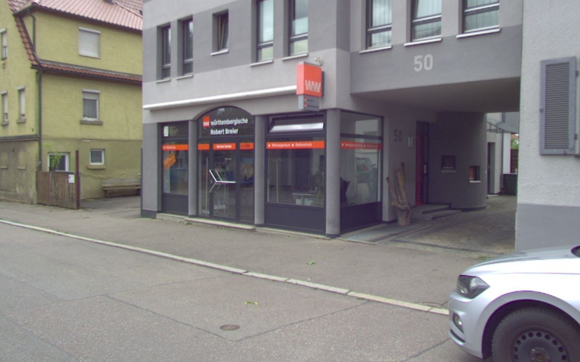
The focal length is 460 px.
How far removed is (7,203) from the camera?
22244mm

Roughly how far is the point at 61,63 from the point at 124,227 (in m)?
11.5

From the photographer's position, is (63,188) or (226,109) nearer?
(226,109)

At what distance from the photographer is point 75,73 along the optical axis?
2083 cm

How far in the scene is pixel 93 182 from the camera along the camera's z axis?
22.0 m

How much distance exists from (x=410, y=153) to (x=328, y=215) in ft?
12.4

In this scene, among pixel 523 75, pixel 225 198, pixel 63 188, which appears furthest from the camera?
pixel 63 188

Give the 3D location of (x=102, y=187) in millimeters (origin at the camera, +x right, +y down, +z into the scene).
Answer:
(-8871, 317, 22183)

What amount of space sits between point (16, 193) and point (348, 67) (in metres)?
18.1

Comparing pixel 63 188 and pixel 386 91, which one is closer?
pixel 386 91

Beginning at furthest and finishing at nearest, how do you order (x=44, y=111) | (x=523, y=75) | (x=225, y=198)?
(x=44, y=111) → (x=225, y=198) → (x=523, y=75)

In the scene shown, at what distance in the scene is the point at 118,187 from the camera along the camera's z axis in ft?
75.4

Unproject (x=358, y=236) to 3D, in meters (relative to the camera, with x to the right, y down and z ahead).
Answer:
(1.52, 1.19, 10.25)

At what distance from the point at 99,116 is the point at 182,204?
433 inches

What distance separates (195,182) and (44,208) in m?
9.47

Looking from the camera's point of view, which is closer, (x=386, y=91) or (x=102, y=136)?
(x=386, y=91)

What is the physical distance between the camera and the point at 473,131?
13.6 meters

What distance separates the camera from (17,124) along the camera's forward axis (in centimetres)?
2129

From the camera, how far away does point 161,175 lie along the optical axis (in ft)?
46.9

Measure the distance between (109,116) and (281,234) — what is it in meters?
15.0

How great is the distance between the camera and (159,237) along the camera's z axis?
11077 mm

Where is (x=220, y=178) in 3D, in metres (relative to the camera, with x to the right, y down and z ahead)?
(-2.03, -0.06, 13.56)

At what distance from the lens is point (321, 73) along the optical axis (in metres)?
9.78
